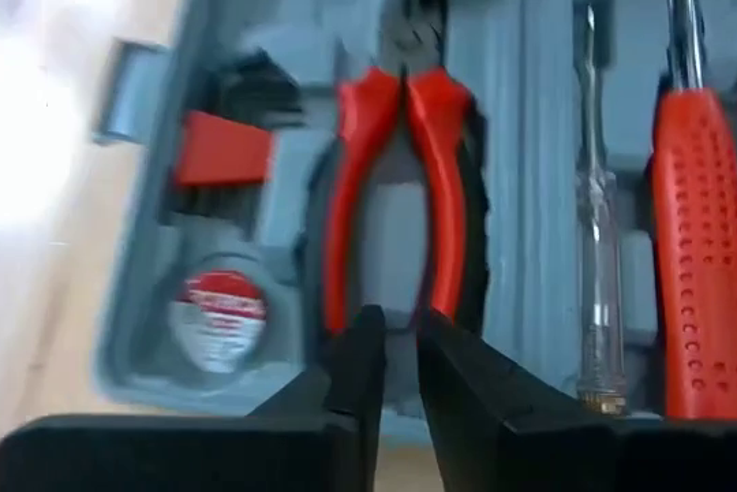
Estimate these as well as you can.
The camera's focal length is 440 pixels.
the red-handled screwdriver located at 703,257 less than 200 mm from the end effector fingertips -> Yes.
